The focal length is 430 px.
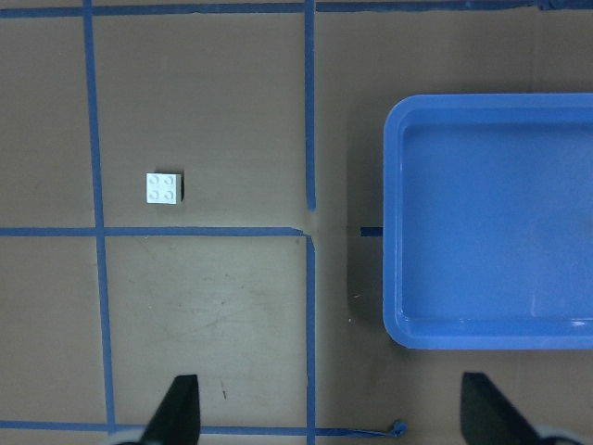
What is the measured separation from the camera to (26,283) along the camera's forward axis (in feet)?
1.646

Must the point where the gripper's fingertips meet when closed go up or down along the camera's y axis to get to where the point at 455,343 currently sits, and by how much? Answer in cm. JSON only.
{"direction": "down", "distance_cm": 7.2}

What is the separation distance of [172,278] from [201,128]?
174 millimetres

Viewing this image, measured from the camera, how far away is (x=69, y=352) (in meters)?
0.509

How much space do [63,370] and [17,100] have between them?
0.318m

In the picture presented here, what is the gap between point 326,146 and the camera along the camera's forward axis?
47.1 cm

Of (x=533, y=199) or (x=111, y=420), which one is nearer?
(x=533, y=199)

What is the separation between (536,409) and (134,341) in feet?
1.562

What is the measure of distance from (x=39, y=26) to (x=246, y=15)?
0.229 meters

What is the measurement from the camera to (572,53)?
1.478 ft

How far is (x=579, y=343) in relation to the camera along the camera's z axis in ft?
1.481

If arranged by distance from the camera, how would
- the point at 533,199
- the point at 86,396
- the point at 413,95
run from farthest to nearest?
the point at 86,396
the point at 533,199
the point at 413,95

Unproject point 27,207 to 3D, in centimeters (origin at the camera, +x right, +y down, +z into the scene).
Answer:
(-31.4, -1.7, 49.1)

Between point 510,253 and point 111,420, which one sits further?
point 111,420

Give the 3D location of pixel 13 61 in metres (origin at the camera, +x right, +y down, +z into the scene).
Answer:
(-0.319, -0.178, 0.473)

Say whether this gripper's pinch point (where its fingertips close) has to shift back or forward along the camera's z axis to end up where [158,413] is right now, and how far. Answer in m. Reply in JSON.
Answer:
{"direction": "back", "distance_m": 0.041}

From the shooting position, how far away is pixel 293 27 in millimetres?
459

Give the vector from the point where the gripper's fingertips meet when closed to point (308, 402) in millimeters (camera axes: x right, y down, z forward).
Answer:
(-3, 155, 345)

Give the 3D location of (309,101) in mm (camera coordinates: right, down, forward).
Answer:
(9, -131, 467)

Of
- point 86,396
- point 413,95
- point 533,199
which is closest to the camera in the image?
point 413,95

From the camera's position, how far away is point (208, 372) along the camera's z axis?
0.506 meters

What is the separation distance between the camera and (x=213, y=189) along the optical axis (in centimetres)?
48.2

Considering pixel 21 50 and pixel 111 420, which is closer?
pixel 21 50

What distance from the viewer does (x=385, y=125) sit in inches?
17.15

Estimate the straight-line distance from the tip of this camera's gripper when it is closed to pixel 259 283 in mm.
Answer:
336

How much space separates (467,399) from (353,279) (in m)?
0.347

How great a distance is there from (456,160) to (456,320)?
7.04 inches
